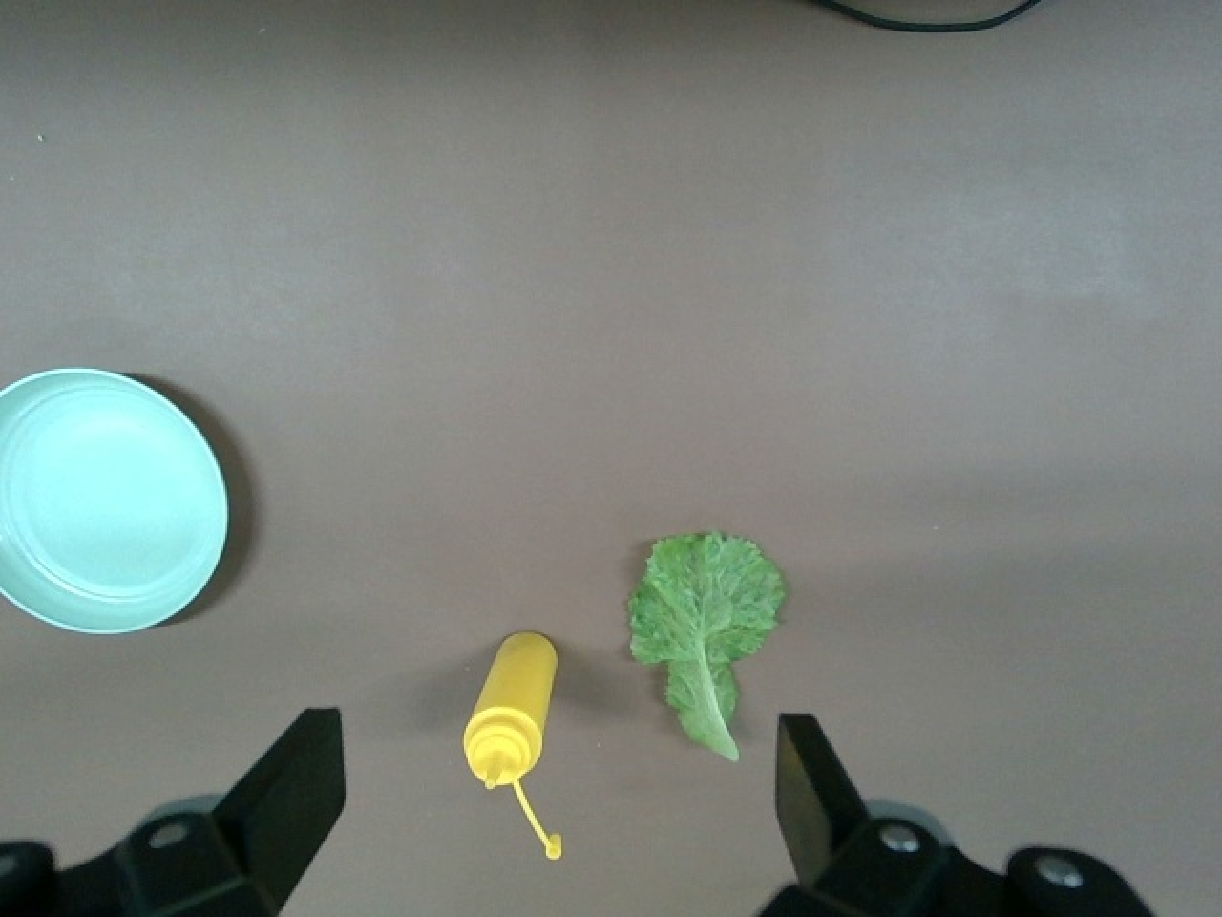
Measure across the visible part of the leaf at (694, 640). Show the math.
Actual span ≈ 13.8 cm
Endpoints: (675, 707), (725, 535)
Span in the image = √((725 - 675)² + (707 - 535)²) = 179 px
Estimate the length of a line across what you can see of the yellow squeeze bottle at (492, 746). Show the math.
Actual span ≈ 4.5 cm
Endpoints: (464, 747), (541, 745)
Span in the image = √((541 - 464)² + (747 - 745)²) = 77 px
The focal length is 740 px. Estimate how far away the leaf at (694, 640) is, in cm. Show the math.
Distance = focal length · actual span / span in the image = 740 · 13.8 / 179 = 57.1 cm
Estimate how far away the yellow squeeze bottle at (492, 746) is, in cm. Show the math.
Distance = focal length · actual span / span in the image = 740 · 4.5 / 77 = 43.2 cm
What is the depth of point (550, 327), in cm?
54.3
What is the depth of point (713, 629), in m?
0.552
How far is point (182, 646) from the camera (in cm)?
57.9
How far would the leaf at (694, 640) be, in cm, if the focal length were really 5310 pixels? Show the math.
Distance = focal length · actual span / span in the image = 5310 · 13.8 / 179 = 409.4 cm
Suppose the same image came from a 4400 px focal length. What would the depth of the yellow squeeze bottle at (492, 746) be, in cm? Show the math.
Distance = focal length · actual span / span in the image = 4400 · 4.5 / 77 = 257.1 cm
